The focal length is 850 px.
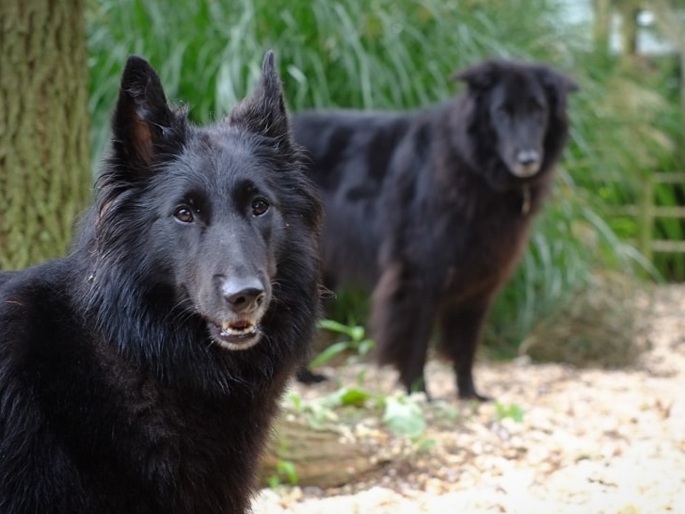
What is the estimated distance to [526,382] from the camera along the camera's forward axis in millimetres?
5990

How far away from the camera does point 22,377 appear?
2.28 metres

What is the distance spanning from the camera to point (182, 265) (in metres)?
2.41

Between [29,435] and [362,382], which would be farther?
[362,382]

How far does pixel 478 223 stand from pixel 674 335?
2.73 metres

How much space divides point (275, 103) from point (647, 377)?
411 cm

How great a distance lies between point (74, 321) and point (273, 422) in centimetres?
70

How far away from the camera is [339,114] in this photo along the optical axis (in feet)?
20.5

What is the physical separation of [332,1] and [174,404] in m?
5.28

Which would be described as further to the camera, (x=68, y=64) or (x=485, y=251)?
(x=485, y=251)

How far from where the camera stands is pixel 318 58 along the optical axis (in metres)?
6.94

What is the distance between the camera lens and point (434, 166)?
5693mm

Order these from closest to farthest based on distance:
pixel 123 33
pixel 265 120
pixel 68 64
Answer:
pixel 265 120 → pixel 68 64 → pixel 123 33

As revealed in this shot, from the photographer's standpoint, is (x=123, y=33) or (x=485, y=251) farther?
(x=123, y=33)

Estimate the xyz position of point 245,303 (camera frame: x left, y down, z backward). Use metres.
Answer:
(0.26, 0.12, -2.28)

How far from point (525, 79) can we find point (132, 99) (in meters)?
3.68

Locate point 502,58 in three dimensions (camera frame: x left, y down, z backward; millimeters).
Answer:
(-1121, -1384, -5903)

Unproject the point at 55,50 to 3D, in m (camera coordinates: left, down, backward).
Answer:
(1.20, -0.87, -3.59)

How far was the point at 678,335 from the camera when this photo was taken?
23.5 feet

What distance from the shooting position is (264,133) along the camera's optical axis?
2711 mm

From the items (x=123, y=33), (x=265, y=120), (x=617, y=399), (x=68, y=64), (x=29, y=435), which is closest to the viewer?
(x=29, y=435)

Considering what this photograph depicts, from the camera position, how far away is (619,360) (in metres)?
6.50

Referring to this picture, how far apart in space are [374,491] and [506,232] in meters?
2.35
